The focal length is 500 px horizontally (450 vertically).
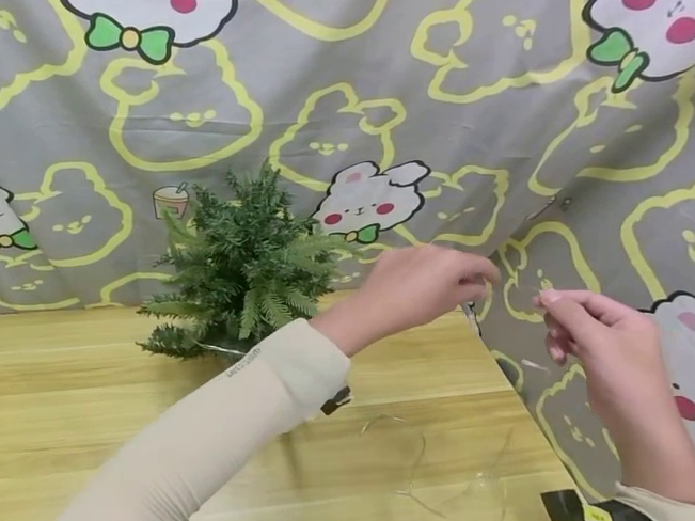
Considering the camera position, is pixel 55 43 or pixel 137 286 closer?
pixel 55 43

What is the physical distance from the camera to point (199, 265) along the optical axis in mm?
619

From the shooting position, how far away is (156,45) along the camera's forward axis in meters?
0.56

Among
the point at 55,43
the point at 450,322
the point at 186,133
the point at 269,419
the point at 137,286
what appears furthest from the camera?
the point at 450,322

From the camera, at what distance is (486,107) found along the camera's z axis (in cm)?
73.8

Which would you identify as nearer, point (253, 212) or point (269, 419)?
point (269, 419)

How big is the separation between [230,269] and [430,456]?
1.350 feet

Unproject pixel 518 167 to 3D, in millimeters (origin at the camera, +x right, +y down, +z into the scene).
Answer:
(234, -146, 768)

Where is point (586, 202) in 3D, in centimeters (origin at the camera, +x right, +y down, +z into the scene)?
(30.8, -8.6, 73.9)

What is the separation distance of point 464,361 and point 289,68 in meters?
0.59

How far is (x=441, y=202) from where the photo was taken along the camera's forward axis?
2.766 feet

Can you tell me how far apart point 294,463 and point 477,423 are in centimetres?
28.5

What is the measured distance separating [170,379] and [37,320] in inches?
11.34

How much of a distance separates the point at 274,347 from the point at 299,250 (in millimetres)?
245

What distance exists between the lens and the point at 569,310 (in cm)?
46.1

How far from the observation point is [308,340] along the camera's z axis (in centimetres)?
40.0

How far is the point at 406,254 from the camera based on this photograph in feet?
1.54

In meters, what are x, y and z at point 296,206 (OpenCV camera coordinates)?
(-0.083, -0.096, 0.805)

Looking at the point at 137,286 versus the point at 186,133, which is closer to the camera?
the point at 186,133

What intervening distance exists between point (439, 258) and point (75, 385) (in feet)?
1.89

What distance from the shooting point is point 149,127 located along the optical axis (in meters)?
0.62

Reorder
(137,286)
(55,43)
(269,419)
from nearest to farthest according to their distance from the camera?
1. (269,419)
2. (55,43)
3. (137,286)

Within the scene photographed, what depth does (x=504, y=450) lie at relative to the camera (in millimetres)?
772
